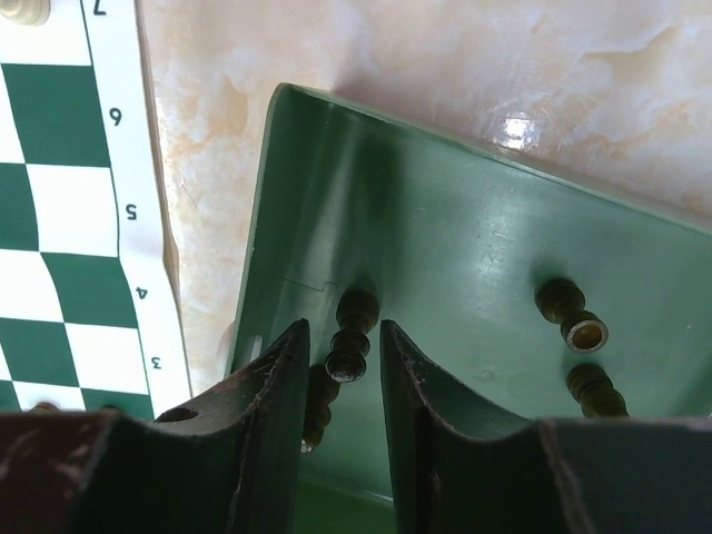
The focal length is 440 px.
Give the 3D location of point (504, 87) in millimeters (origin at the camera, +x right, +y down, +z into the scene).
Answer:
(51, -62, 147)

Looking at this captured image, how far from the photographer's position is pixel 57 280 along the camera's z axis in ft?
0.638

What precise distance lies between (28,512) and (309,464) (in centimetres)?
20.6

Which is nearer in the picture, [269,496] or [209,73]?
[269,496]

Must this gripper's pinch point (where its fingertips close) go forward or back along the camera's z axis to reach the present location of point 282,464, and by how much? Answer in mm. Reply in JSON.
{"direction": "back", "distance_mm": 62}

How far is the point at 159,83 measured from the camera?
0.159 m

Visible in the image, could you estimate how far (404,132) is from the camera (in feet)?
0.509

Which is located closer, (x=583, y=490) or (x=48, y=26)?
(x=583, y=490)

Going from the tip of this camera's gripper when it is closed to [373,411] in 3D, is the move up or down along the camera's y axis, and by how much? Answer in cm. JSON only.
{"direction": "down", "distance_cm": 4.5}

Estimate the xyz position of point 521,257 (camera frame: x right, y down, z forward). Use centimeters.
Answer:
(6.4, -0.5, 16.8)

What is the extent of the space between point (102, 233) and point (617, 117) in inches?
7.99

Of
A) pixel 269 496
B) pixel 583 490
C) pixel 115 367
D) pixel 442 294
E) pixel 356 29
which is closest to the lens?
pixel 583 490

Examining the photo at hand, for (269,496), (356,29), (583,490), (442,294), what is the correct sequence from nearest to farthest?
1. (583,490)
2. (269,496)
3. (356,29)
4. (442,294)

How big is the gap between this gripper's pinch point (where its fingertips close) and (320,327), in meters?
0.042

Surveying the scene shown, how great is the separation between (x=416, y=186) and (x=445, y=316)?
0.182 feet

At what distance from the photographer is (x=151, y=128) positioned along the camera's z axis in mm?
165

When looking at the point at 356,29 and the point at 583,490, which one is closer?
the point at 583,490

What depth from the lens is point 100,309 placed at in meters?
0.198

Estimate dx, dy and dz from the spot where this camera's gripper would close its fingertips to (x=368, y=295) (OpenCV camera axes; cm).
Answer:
(0.9, -1.0, 2.9)

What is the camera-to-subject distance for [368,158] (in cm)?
16.0

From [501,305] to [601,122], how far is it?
7.5 cm

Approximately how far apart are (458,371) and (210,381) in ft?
0.381

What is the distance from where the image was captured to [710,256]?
0.524ft

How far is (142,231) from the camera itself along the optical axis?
0.181 metres

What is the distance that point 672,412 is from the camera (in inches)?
7.32

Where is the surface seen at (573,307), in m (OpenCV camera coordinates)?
(0.078, 0.013, 0.155)

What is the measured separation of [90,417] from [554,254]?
165 millimetres
